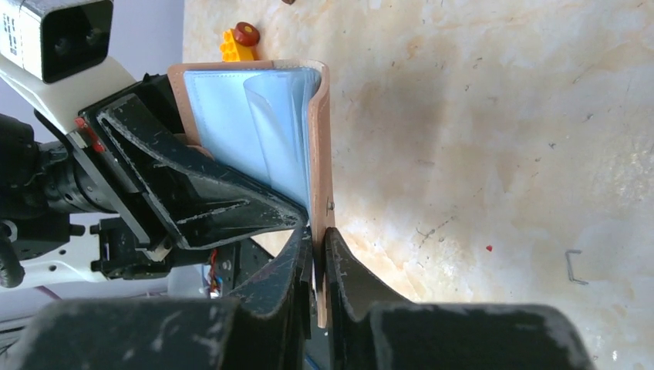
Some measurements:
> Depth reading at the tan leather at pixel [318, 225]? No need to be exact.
13 cm
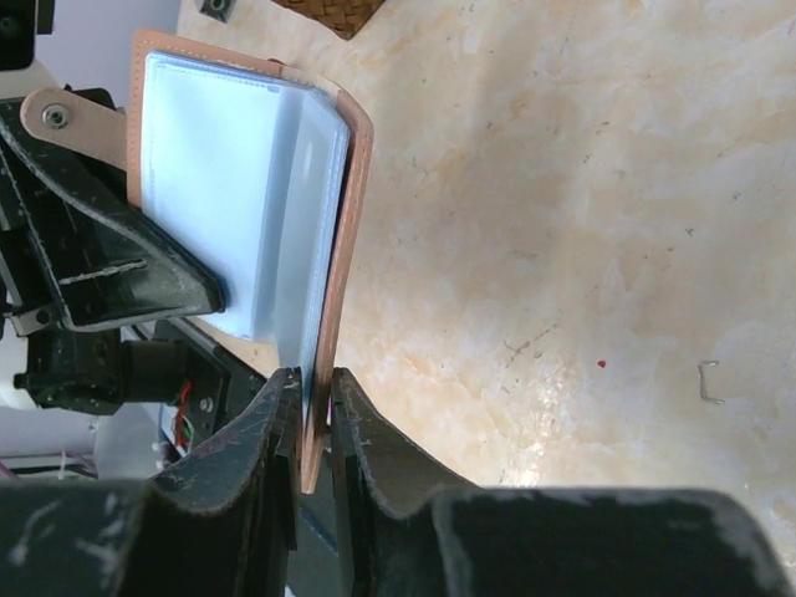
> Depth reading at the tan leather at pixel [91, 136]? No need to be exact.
19 cm
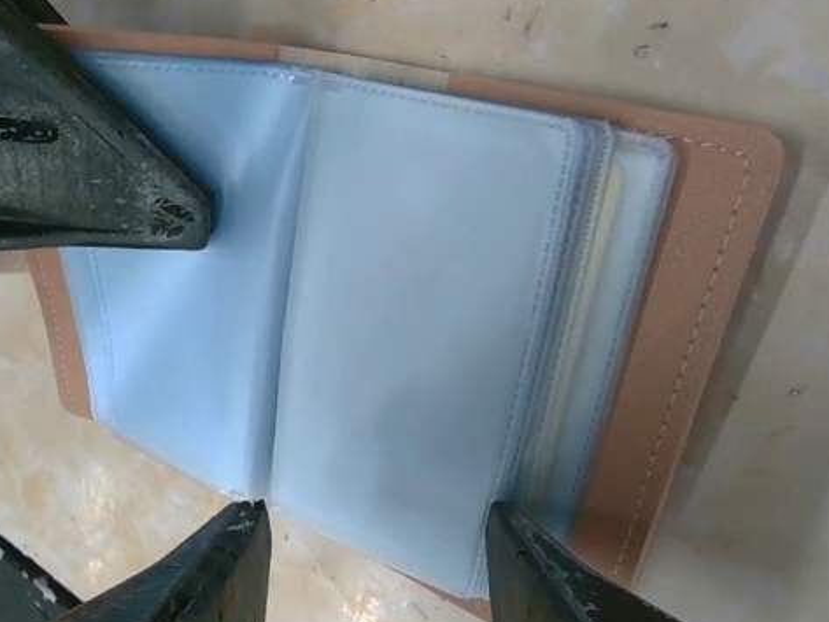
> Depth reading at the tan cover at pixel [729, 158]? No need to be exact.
12 cm
